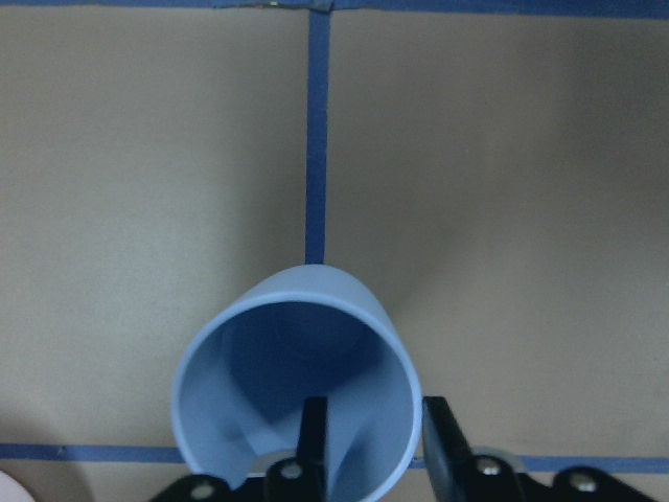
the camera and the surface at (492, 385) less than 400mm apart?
yep
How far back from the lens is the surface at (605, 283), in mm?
approximately 248mm
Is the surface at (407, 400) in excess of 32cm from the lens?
nope
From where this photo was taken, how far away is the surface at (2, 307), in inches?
approximately 10.0in
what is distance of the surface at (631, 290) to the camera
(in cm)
approximately 24.8cm
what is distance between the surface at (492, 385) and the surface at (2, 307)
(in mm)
approximately 263mm
